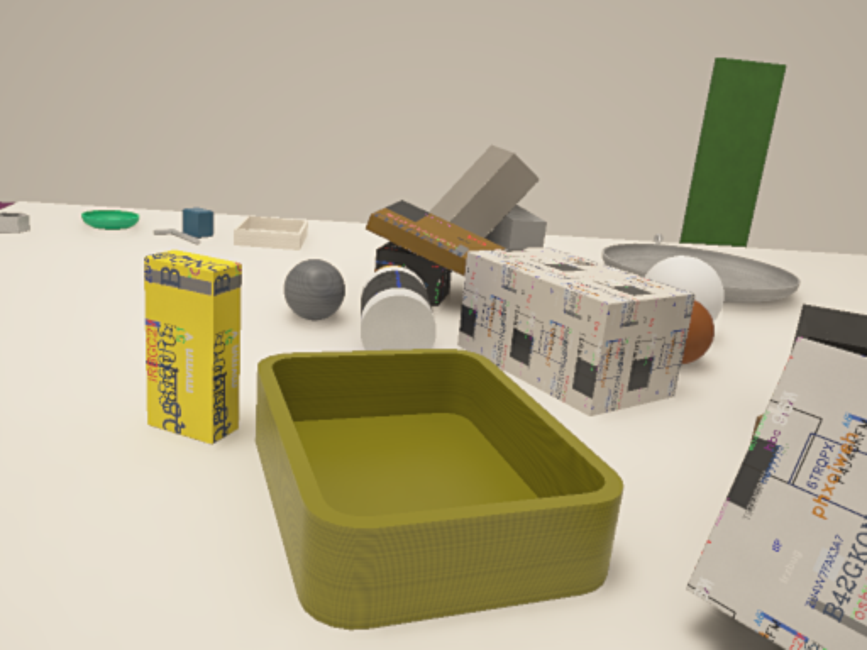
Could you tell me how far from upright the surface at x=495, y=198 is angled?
0 degrees

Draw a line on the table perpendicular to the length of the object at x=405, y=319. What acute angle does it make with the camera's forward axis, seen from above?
85 degrees

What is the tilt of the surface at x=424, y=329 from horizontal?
90 degrees

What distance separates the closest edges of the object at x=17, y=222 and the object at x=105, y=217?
4cm

